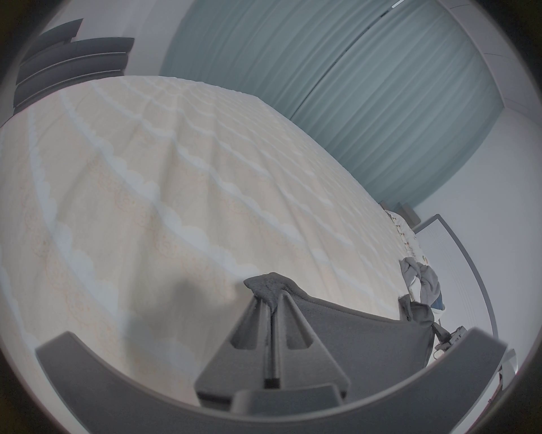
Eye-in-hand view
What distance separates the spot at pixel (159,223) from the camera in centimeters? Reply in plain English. The spot at pixel (159,223) is at a depth of 9.8 cm.
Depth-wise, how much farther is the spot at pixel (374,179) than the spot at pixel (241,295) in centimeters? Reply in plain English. The distance from the camera to the spot at pixel (374,179) minus the distance to the spot at pixel (241,295) comes out to 121.5 cm.
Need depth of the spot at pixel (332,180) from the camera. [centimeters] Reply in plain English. In this image, the depth of the spot at pixel (332,180) is roughly 48.8 cm.
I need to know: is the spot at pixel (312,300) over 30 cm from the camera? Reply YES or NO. NO.
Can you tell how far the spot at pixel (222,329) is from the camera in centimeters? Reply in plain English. The distance from the camera to the spot at pixel (222,329) is 8.3 cm.
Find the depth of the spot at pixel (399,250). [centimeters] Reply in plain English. The distance between the lens and the spot at pixel (399,250) is 61.3 cm.
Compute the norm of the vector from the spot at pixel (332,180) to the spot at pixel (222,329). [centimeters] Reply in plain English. In the real scene, the spot at pixel (332,180) and the spot at pixel (222,329) are separated by 52.2 cm, point to point.
